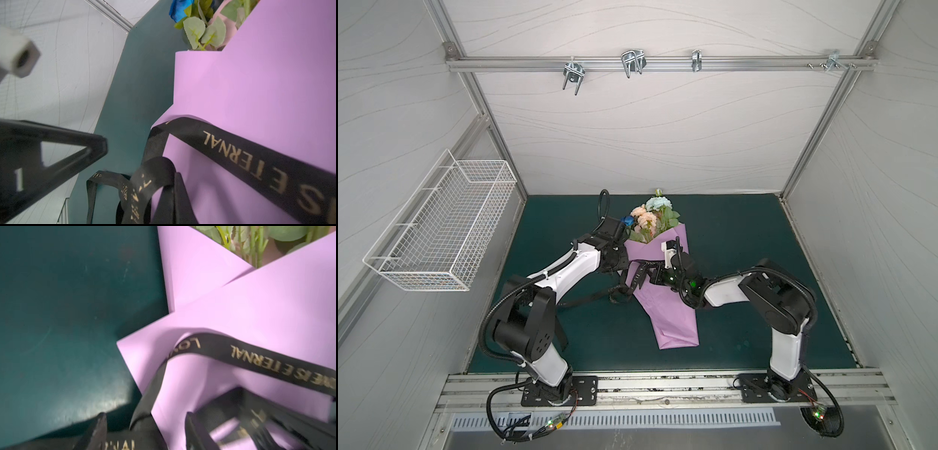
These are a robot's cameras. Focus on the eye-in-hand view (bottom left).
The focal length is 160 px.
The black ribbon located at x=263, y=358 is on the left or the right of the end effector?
Right.
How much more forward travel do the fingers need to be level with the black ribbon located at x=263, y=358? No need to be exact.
Around 0.07 meters.
